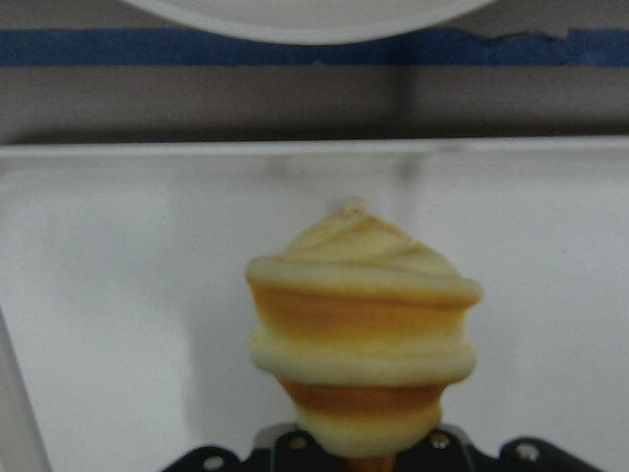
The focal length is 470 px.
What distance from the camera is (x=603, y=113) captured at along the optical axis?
14.1cm

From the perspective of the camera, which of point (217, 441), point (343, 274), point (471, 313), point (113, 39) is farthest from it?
point (217, 441)

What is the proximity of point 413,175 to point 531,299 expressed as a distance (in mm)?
63

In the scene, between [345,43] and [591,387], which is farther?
[591,387]

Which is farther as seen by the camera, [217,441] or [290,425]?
[217,441]

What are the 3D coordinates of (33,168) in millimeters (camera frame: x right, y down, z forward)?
(-87, -21, 146)

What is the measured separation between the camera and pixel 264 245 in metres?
0.156

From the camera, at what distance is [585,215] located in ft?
0.499

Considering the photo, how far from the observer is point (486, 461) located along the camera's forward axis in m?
0.103

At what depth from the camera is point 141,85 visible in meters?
0.138

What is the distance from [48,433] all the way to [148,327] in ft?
0.221

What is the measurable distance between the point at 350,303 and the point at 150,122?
8.6 centimetres

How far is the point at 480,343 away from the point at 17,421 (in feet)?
0.581

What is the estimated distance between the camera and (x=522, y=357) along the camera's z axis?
17.3cm

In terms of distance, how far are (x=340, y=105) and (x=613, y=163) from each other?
87mm

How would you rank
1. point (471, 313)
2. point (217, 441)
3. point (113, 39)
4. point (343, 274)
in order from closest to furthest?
point (343, 274), point (113, 39), point (471, 313), point (217, 441)

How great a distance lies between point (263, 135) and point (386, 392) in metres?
0.083

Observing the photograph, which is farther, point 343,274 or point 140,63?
point 140,63

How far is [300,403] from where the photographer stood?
0.355 ft

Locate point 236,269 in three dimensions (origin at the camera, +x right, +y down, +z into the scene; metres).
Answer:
(-0.027, 0.011, 0.160)

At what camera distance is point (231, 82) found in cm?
13.8

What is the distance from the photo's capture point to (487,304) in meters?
0.165

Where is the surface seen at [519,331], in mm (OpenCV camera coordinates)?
(73, 34, 169)
